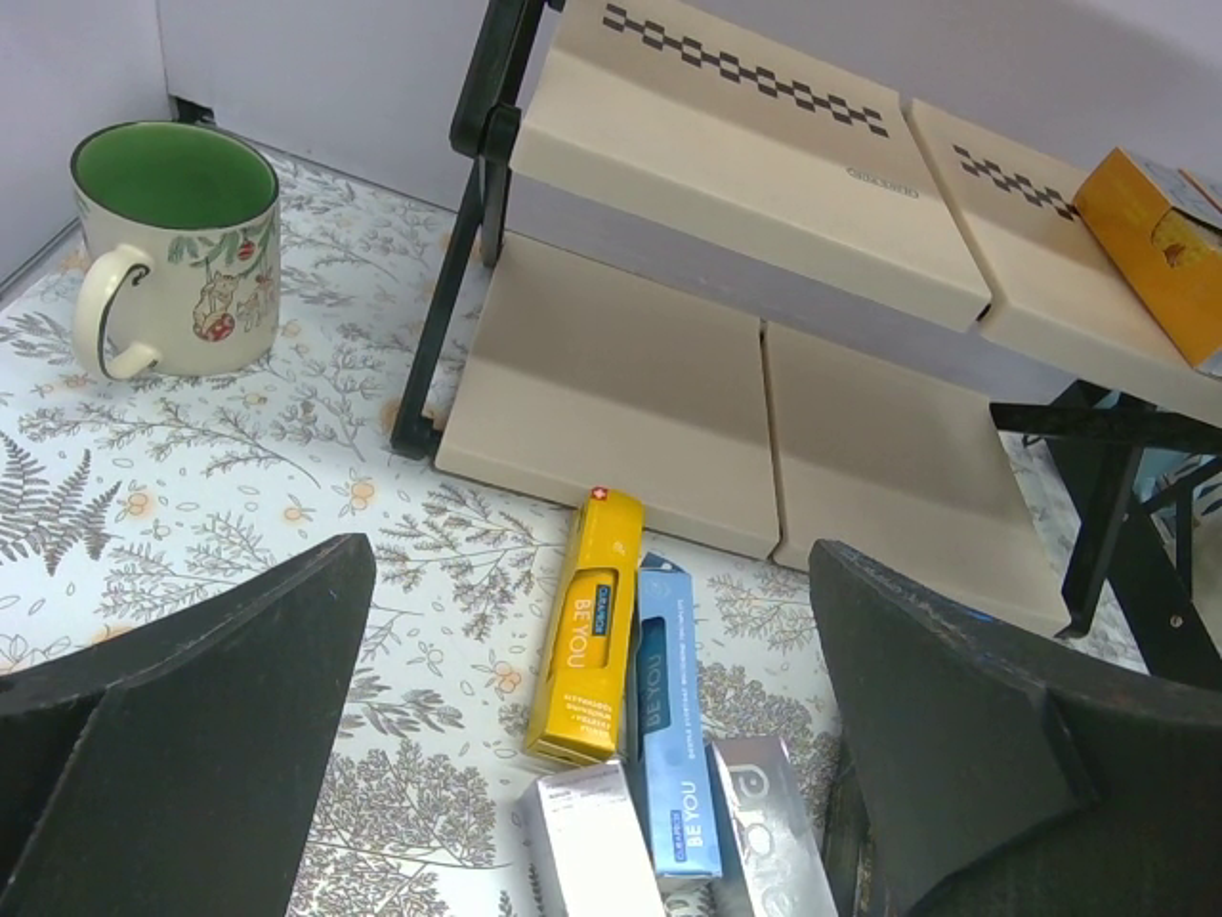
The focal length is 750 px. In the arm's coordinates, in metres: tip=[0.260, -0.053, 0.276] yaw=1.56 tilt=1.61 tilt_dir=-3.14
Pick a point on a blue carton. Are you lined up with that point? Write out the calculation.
Blue carton: pixel (673, 788)
Going straight down, the gripper lands at: (394, 872)
Offset right in the picture ≈ 0.118 m
Offset up in the picture ≈ 0.037 m
Picture right, in the arm's axes = (cos(yaw), sin(yaw)) = (cos(1.56), sin(1.56)) = (0.011, 1.000)
Picture up, in the arm's axes = (-sin(yaw), cos(yaw)) = (-1.000, 0.011)
Move = offset right · picture right + offset up · picture up = 0.118 · (0.011, 1.000) + 0.037 · (-1.000, 0.011) = (-0.036, 0.118) m
New position = tip + move = (0.260, -0.053) + (-0.036, 0.118) = (0.224, 0.065) m
Length of the move = √((-0.036)² + 0.118²) = 0.123 m
Lined up (within 0.02 m)? 0.123 ≥ 0.02, so no
